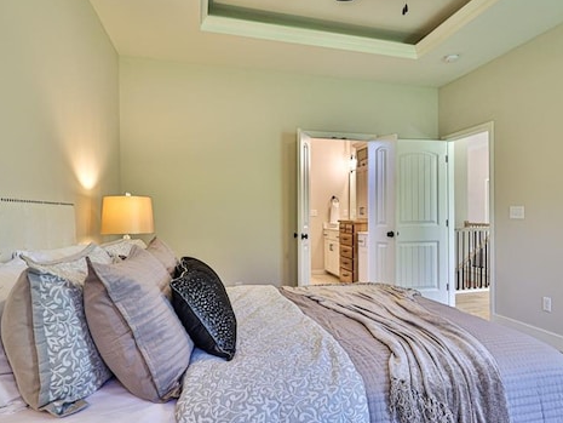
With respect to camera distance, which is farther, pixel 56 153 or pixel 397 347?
pixel 56 153

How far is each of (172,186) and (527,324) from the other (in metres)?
3.85

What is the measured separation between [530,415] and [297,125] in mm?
3696

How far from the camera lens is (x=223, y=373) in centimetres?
123

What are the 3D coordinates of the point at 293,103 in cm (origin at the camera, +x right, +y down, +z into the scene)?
(16, -126, 440)

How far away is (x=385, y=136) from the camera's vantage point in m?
4.45

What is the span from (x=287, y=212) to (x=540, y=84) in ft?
9.29

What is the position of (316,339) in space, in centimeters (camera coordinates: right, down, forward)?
(14, 51, 149)

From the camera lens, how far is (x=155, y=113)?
13.5ft

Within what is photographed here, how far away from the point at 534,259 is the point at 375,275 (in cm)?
175

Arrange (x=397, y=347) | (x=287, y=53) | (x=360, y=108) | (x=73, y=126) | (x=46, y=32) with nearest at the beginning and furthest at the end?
(x=397, y=347) → (x=46, y=32) → (x=73, y=126) → (x=287, y=53) → (x=360, y=108)

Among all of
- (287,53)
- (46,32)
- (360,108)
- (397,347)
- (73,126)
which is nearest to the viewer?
(397,347)

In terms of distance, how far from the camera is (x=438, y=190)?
448cm

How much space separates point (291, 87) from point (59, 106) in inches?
102

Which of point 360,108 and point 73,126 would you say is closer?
point 73,126

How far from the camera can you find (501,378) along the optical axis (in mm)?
1220

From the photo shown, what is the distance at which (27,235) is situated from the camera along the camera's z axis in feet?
6.11

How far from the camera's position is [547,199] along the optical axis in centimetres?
314

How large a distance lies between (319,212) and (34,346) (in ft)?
21.2

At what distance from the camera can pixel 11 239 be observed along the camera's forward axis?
170cm

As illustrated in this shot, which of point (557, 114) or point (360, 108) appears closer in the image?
point (557, 114)

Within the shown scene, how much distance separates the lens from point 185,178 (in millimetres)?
4178

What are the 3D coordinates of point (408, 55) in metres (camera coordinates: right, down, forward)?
(1.34, -1.64, 3.83)
